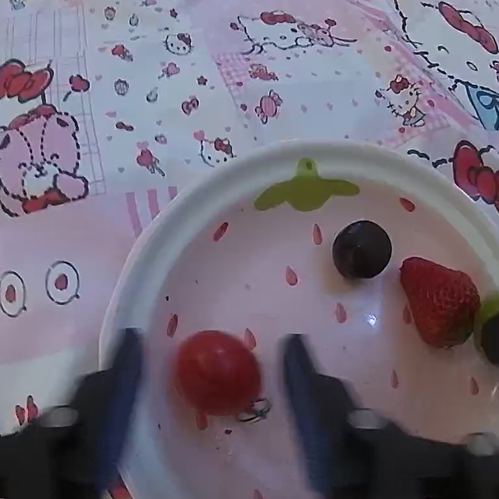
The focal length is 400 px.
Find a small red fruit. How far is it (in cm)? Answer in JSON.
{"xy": [217, 377], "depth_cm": 13.5}
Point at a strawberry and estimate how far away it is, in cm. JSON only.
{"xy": [443, 298], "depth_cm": 15.0}
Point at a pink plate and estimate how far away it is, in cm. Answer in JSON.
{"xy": [221, 488], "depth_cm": 13.6}
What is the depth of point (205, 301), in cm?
16.6
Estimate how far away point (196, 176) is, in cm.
17.6
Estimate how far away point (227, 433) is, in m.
0.15
